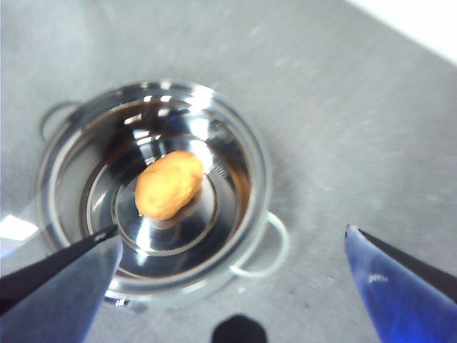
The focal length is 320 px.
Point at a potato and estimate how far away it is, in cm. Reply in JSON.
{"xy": [169, 184], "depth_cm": 36.4}
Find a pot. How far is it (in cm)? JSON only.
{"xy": [257, 172], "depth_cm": 34.8}
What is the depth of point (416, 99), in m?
0.56
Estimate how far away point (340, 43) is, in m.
0.61
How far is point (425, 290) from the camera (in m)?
0.09
